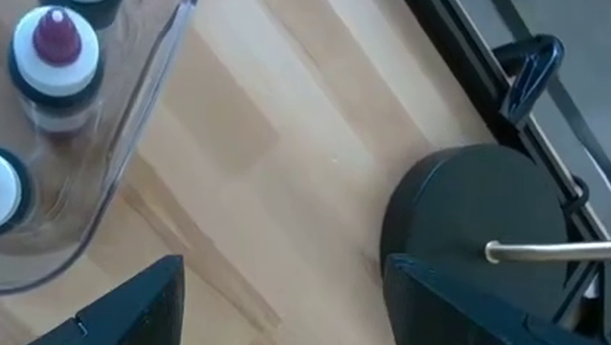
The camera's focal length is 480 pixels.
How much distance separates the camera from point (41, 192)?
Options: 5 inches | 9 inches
9 inches
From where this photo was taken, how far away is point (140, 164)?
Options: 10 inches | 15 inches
10 inches
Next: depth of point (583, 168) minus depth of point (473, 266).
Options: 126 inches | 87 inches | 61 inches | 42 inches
61 inches
